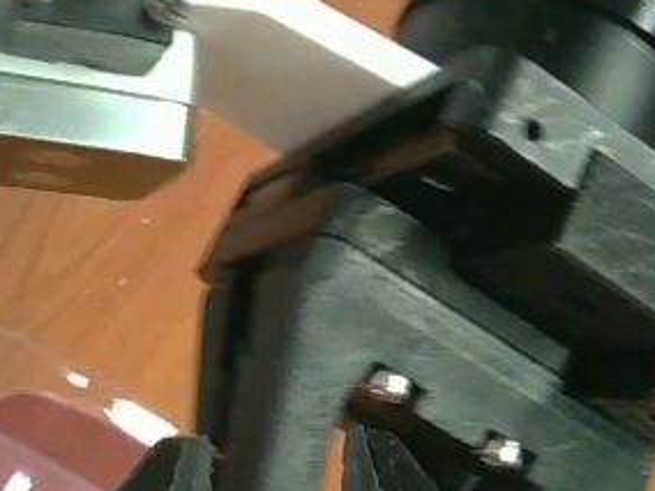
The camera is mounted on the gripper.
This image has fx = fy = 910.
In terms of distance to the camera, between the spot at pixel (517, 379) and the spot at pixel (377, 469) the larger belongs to the spot at pixel (517, 379).
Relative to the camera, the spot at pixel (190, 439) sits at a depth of 92 millimetres.
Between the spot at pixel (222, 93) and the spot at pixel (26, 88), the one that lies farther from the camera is the spot at pixel (222, 93).
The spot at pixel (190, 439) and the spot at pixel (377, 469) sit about 19 millimetres from each other.
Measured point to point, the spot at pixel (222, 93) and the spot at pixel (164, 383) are 231 millimetres apart.
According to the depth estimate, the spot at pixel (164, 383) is 364 millimetres from the camera.
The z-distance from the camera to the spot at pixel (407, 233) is 134 millimetres.
